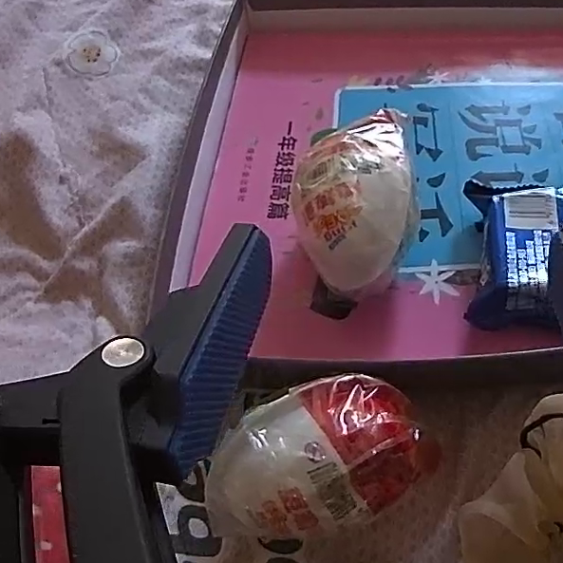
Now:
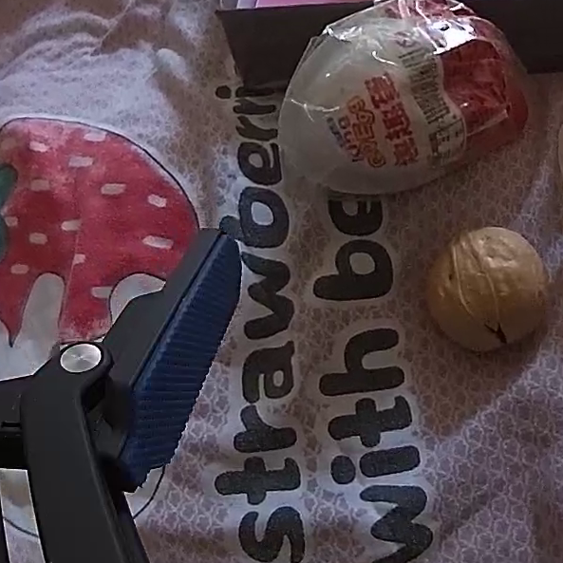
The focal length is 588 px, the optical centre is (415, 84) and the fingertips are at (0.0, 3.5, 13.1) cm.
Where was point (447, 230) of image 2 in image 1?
[358, 558]
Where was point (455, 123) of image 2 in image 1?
[361, 514]
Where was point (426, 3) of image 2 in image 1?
[341, 391]
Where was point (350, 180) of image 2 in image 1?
[270, 538]
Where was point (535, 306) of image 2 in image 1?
out of view
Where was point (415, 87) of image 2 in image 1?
[323, 496]
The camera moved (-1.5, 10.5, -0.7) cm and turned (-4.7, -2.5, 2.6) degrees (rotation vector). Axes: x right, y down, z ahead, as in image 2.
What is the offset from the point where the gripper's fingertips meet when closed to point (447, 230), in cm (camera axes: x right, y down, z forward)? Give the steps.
Same point in image 1: (358, 558)
Lens distortion: too large to triangulate
Depth by eye ≈ 17.3 cm
Right of the camera = (x - centre x) × depth / focal length = (447 - 415) × 17.3 / 588 = 0.9 cm
Down from the camera = (y - centre y) × depth / focal length = (230 - 84) × 17.3 / 588 = 4.3 cm
Offset = (right, down, depth) - fingertips = (0.9, 4.3, 17.3) - (0.0, 3.5, 13.1) = (0.9, 0.8, 4.2) cm
If I closed now, would that point be between the fingertips? no
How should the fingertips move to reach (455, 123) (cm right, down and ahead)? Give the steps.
Same point in image 1: (361, 514)
Lens distortion: too large to triangulate
Depth by eye ≈ 15.6 cm
Right of the camera = (x - centre x) × depth / focal length = (455 - 415) × 15.6 / 588 = 1.1 cm
Down from the camera = (y - centre y) × depth / focal length = (123 - 84) × 15.6 / 588 = 1.0 cm
Offset = (right, down, depth) - fingertips = (1.1, 1.0, 15.6) - (0.0, 3.5, 13.1) = (1.1, -2.5, 2.5) cm
If I closed now, would that point be between the fingertips? no
